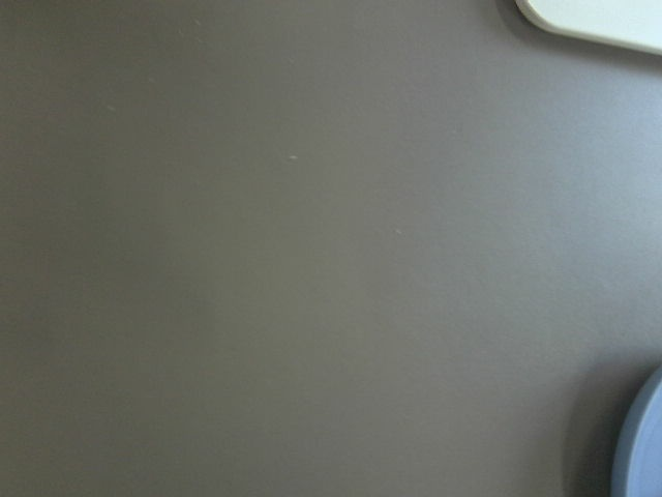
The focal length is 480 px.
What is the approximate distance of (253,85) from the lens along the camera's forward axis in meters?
0.26

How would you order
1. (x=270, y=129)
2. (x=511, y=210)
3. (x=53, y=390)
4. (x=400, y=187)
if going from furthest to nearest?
1. (x=511, y=210)
2. (x=400, y=187)
3. (x=270, y=129)
4. (x=53, y=390)

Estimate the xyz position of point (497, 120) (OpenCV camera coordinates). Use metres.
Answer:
(0.108, -0.085, 0.314)

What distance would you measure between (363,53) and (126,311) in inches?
7.73

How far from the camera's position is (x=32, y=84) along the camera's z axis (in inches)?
9.01

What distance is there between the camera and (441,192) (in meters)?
0.29

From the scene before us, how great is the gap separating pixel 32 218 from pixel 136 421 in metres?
0.11

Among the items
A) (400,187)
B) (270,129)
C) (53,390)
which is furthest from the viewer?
(400,187)

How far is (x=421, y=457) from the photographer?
0.901 feet

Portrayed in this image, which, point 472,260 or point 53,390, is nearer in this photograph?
point 53,390

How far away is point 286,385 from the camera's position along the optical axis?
0.833 feet

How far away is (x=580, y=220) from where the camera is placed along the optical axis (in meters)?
0.33

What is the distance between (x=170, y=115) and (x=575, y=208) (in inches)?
10.43

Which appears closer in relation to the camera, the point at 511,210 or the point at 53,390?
the point at 53,390

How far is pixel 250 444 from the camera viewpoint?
245 millimetres

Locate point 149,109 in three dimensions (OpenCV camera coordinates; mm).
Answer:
(-93, -72, 245)

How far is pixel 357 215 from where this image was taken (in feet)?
0.91

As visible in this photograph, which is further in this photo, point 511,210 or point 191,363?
point 511,210

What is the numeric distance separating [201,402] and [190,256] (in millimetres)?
73

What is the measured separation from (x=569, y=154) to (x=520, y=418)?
0.18 m

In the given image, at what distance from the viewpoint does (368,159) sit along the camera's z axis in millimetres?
282

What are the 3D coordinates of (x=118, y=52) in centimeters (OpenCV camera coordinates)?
(-10.8, -10.1, 24.3)
